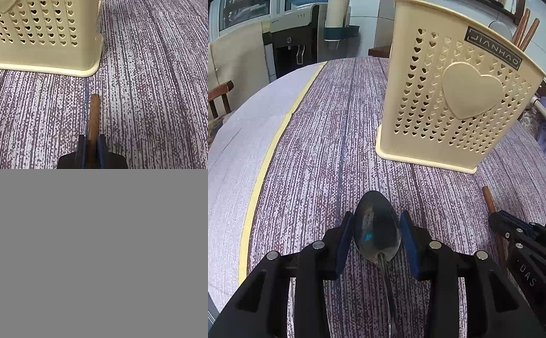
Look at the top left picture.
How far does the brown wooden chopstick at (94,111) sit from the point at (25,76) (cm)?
Estimated: 7.7 cm.

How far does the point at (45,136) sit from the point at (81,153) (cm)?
Estimated: 4.5 cm.

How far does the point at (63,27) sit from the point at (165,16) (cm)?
Estimated: 16.3 cm.

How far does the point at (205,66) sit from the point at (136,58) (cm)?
Estimated: 8.0 cm.

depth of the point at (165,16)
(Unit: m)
I'd estimate 0.226 m.

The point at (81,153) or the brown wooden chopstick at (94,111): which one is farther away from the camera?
The more distant is the brown wooden chopstick at (94,111).

